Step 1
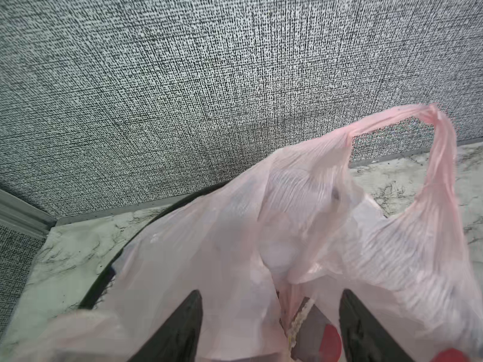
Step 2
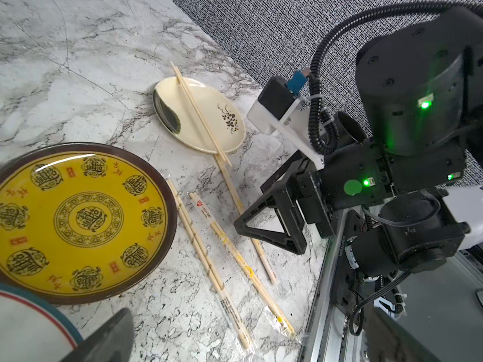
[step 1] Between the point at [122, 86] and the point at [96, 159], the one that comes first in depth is the point at [122, 86].
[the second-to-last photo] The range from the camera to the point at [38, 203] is 0.504 metres.
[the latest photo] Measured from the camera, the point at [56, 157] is 0.222 metres away.
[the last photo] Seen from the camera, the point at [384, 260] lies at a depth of 0.323 metres.
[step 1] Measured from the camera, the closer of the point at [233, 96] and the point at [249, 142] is the point at [233, 96].
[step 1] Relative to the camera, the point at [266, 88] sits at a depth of 0.351 metres.
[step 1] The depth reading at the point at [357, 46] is 0.301 metres.
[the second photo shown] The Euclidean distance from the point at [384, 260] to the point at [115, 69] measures 0.457 metres.
